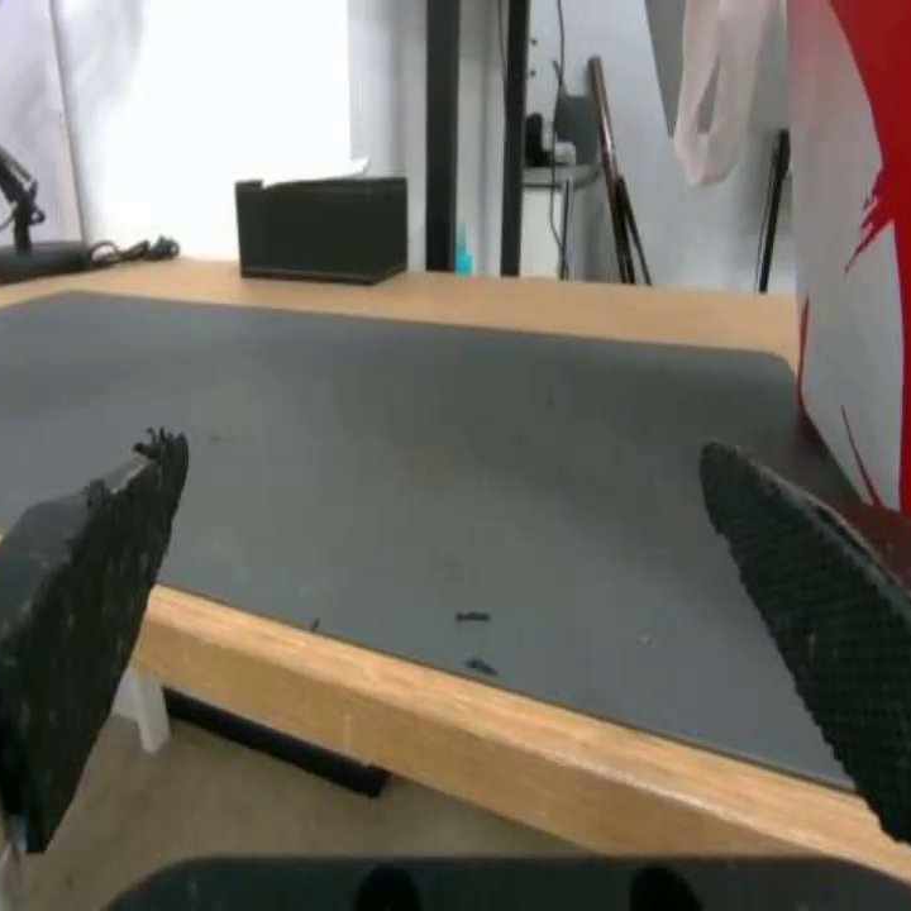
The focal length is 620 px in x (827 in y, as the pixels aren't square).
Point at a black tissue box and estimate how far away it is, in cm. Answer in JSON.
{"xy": [306, 229], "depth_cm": 78.7}
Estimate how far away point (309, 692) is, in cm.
23.6
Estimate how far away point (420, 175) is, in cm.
112.6
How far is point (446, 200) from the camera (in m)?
0.990
